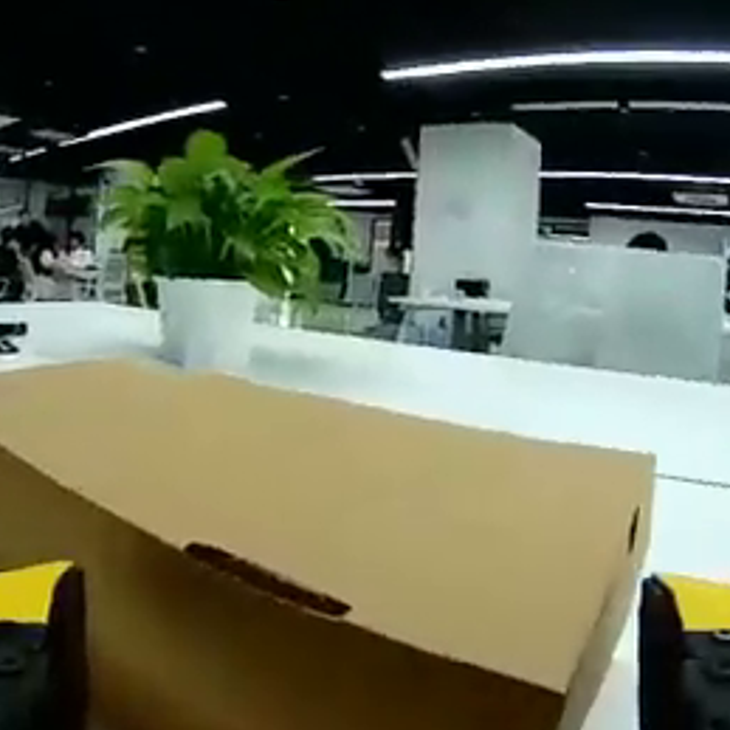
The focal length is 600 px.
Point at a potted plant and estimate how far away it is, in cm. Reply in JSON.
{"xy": [218, 229], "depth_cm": 77.9}
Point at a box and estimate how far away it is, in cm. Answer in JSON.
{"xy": [362, 610], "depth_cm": 9.7}
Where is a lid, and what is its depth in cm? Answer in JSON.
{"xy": [469, 542], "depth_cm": 12.4}
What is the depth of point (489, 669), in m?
0.079
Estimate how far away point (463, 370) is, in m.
0.988
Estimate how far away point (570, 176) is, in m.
5.121
